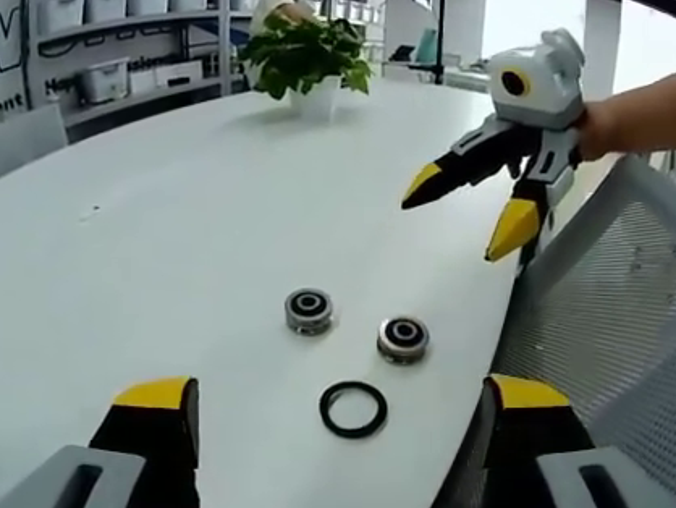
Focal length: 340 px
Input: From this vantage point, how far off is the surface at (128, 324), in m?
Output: 0.291 m
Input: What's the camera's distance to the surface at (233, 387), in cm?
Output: 24.6 cm
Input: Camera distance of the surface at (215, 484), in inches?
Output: 7.1 in
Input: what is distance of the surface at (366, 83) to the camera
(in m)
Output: 0.784 m
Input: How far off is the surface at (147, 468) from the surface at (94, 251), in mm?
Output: 443 mm
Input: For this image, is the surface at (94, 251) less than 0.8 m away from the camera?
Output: Yes
